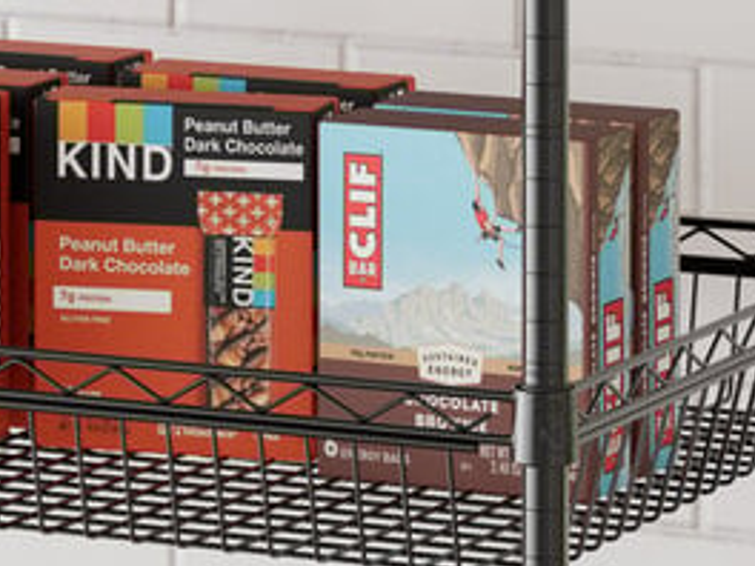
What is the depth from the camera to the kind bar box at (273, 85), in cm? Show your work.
Edge pixels: (134, 71), (410, 92)
Actual size across the view ≈ 17.2 cm
Size in pixels = √((410 - 134)² + (92 - 71)²) = 277 px
Focal length ≈ 6240 px
Depth = focal length × actual size / size in pixels = 6240 × 17.2 / 277 = 387.5 cm
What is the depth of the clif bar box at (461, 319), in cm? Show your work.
Edge pixels: (463, 98), (463, 491)
Actual size across the view ≈ 22.2 cm
Size in pixels = 491 - 98 = 393 px
Depth = focal length × actual size / size in pixels = 6240 × 22.2 / 393 = 352.5 cm
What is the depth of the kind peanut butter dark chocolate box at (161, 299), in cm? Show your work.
Edge pixels: (180, 90), (180, 456)
Actual size across the view ≈ 21.8 cm
Size in pixels = 456 - 90 = 366 px
Depth = focal length × actual size / size in pixels = 6240 × 21.8 / 366 = 371.7 cm
